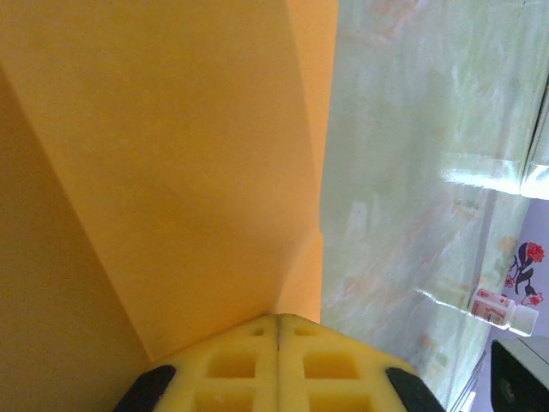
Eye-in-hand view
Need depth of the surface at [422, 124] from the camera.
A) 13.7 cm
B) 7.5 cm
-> A) 13.7 cm
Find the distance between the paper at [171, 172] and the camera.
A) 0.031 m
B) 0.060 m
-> B) 0.060 m
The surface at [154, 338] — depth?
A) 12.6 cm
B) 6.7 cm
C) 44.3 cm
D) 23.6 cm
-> B) 6.7 cm
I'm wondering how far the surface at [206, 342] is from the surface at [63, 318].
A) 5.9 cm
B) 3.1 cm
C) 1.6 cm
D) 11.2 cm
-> B) 3.1 cm
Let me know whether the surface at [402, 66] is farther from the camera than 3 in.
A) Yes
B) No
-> A) Yes
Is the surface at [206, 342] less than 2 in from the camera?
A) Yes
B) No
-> B) No
